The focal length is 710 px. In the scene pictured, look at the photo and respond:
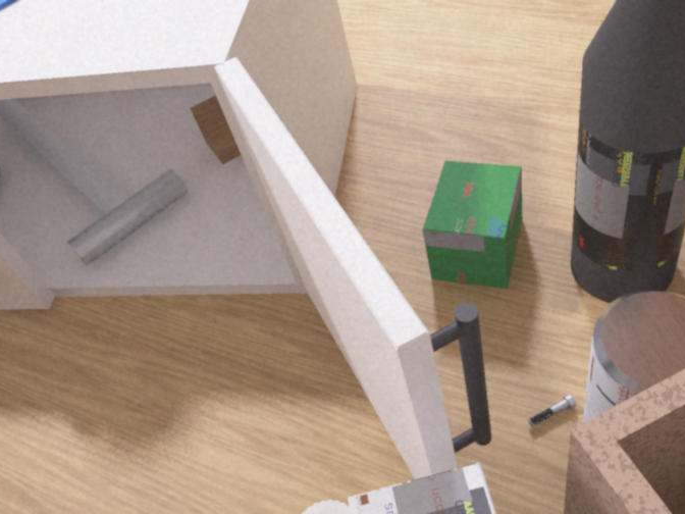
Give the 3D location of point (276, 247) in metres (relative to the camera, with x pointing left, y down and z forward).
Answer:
(0.055, -0.008, 0.599)

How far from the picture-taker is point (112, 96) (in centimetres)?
79.8

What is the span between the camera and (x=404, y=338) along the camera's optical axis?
264 millimetres

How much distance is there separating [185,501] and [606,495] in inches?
12.02

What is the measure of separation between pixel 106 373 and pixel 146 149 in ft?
0.834

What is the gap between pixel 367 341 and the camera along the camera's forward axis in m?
0.338

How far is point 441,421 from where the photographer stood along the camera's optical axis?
1.038 feet

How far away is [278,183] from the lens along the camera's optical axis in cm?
37.8

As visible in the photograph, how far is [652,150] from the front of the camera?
0.392 metres

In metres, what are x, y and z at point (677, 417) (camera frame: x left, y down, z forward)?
(-0.139, 0.067, 0.285)

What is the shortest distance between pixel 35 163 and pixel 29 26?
28.8 cm

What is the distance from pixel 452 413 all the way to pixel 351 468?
0.256 ft

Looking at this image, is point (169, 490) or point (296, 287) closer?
point (169, 490)

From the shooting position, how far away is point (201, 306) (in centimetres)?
59.2

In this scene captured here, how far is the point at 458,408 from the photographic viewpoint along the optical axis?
48.4 cm
